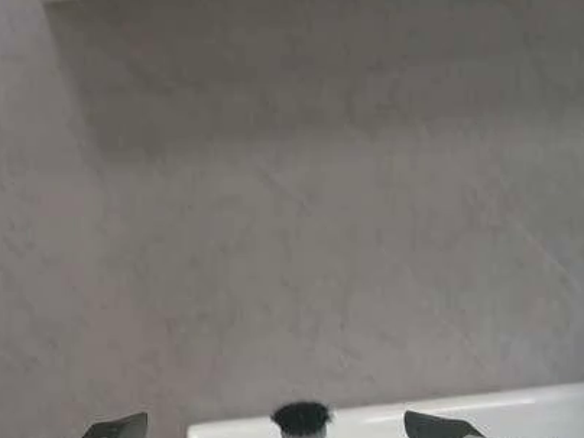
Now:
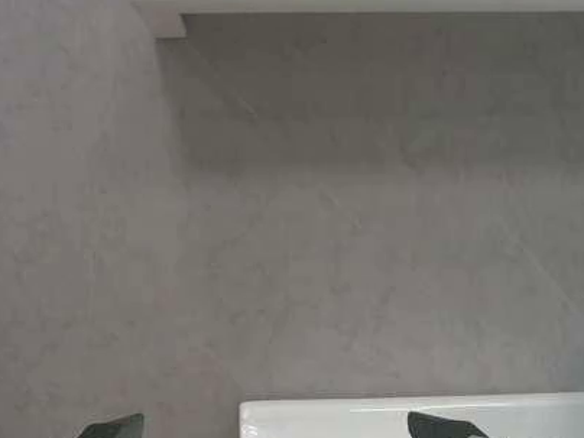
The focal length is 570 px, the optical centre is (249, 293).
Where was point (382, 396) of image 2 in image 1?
[357, 405]
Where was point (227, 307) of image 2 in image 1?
[163, 314]
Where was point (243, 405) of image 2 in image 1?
[191, 428]
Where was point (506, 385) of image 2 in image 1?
[504, 381]
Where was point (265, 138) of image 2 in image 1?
[186, 110]
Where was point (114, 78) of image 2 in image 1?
[2, 55]
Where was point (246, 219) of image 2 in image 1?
[174, 208]
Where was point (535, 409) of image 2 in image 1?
[541, 407]
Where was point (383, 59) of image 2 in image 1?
[316, 5]
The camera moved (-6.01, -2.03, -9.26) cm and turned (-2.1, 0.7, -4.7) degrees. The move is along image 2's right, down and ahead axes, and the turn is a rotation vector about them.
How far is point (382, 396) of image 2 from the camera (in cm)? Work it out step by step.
Same point in image 1: (357, 405)
Lens distortion: small
Corrected for the turn = (357, 405) rotated by (2.1, -0.7, 4.7) degrees = (341, 391)
Shift in x = 341 - 382 = -41 px
Pixels from centre = 341 - 249 = 92 px
Depth = (focal length × move right - pixels from centre × move ahead) / shift = (570 × (-6.01) - 92 × (-9.26)) / (-41) = (-3425.7 - (-851.92)) / (-41) = -2573.78 / (-41) = 62.8 cm
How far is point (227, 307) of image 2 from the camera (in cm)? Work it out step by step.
Same point in image 1: (163, 314)
Lens distortion: small
Corrected for the turn = (163, 314) rotated by (2.1, -0.7, 4.7) degrees = (155, 286)
Shift in x = 155 - 227 = -72 px
Pixels from centre = 155 - 249 = -94 px
Depth = (focal length × move right - pixels from centre × move ahead) / shift = (570 × (-6.01) - (-94) × (-9.26)) / (-72) = (-3425.7 - 870.44) / (-72) = -4296.14 / (-72) = 59.7 cm
